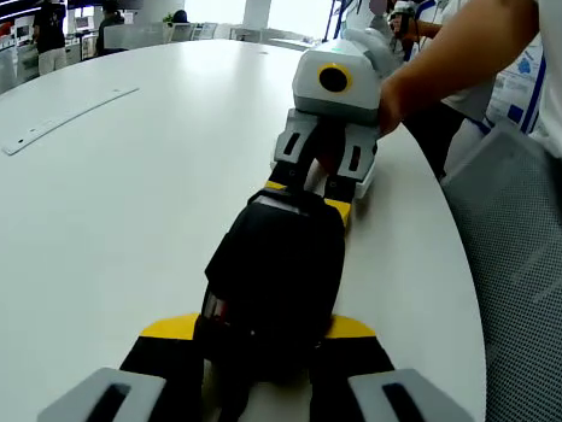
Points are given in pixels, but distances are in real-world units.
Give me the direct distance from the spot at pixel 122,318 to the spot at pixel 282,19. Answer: 575.1 centimeters
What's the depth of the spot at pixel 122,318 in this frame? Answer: 11.6 centimeters
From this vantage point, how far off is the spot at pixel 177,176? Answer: 22.3 centimeters
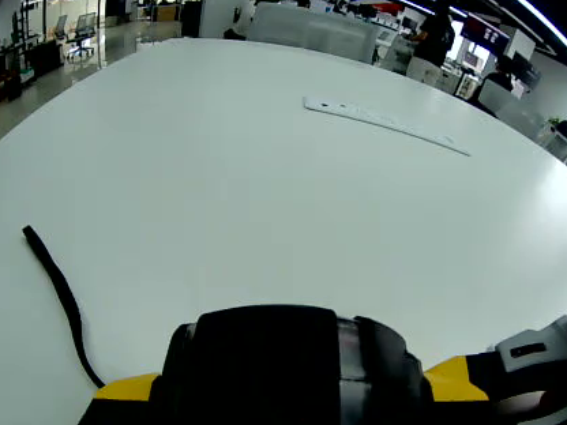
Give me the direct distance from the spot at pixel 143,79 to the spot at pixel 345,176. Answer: 39.2 centimeters
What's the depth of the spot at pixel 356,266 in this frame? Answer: 18.6 centimeters
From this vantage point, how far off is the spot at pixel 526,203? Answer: 34.7 centimeters
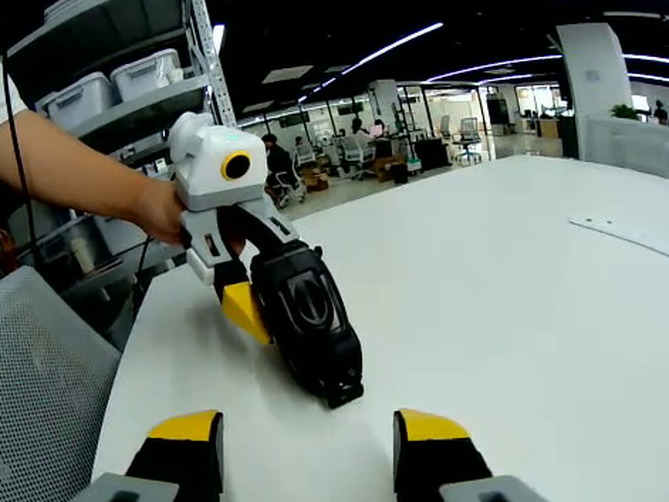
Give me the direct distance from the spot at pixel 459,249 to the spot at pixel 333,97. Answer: 602.0 centimeters
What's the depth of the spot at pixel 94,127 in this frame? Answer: 70.6 centimeters
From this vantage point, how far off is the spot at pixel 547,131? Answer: 440.4 centimeters
